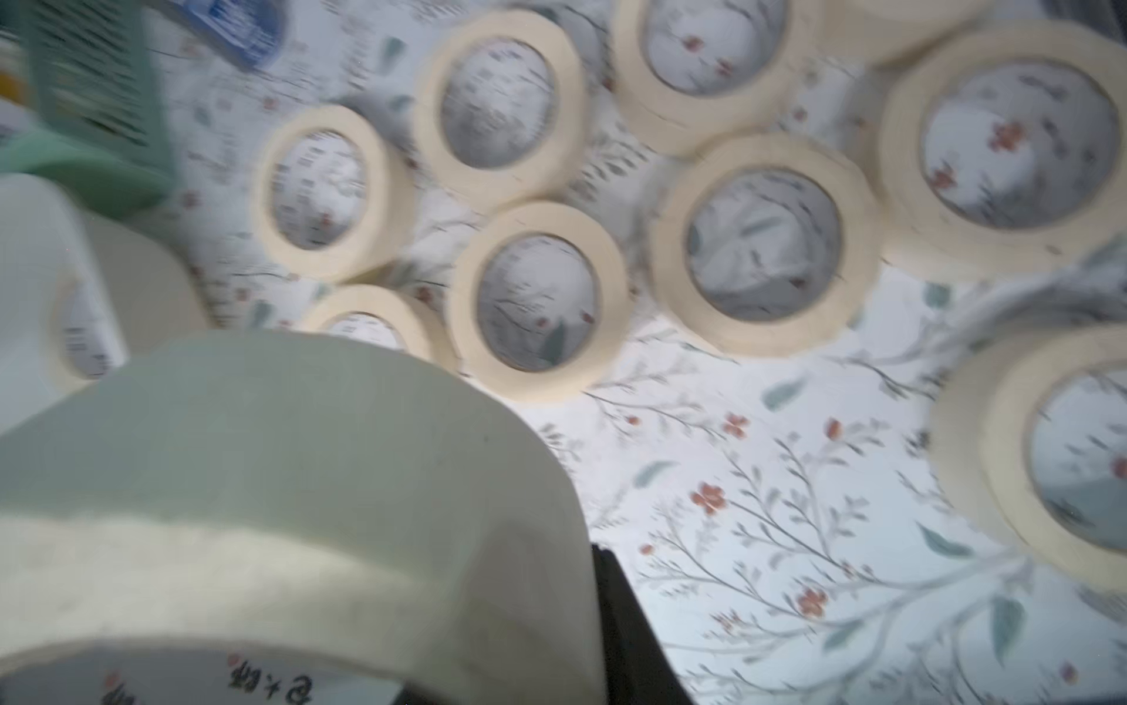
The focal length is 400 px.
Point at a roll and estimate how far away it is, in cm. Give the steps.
Location: (350, 251)
Edge pixels: (269, 140), (390, 261)
Apparent size = sqrt((390 - 269)**2 + (261 - 140)**2) = 171 px
True size ~ 12.3 cm
Depth = focal length * true size / apparent size = 400 * 12.3 / 171 = 28.8 cm
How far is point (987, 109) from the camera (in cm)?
22.6
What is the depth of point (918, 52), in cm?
22.8
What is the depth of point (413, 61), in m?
0.312
